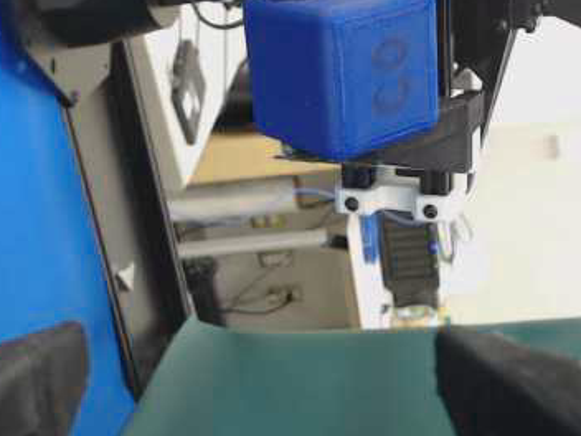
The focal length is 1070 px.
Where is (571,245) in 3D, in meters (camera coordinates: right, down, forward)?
(0.759, 0.074, 2.906)

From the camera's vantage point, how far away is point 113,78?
86.7 centimetres

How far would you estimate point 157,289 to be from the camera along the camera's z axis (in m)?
0.934

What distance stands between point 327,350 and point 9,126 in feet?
1.180

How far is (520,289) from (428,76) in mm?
2758

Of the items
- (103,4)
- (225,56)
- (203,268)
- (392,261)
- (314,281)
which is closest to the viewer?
(103,4)

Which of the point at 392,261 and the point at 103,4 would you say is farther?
the point at 392,261

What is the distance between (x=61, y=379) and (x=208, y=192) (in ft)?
7.329

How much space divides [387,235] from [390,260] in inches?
2.31

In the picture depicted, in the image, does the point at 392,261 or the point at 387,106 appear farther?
the point at 392,261

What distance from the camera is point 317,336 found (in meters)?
0.951

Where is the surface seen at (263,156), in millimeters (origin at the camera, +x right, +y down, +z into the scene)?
(-56, -127, 2237)

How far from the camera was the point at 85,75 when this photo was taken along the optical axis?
0.778m

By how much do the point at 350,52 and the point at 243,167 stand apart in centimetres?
198.5

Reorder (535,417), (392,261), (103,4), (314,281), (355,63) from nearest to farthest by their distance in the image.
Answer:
(535,417) < (355,63) < (103,4) < (392,261) < (314,281)

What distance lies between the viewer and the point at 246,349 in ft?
3.070

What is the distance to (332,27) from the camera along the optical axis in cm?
26.9

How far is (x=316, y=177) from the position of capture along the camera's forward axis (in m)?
2.324

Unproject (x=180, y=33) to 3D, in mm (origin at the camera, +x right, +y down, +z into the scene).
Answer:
(-120, -201, 1195)

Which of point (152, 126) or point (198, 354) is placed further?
point (152, 126)

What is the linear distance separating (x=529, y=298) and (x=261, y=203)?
3.273ft

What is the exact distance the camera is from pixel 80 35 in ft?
2.427

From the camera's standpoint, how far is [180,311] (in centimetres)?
96.4
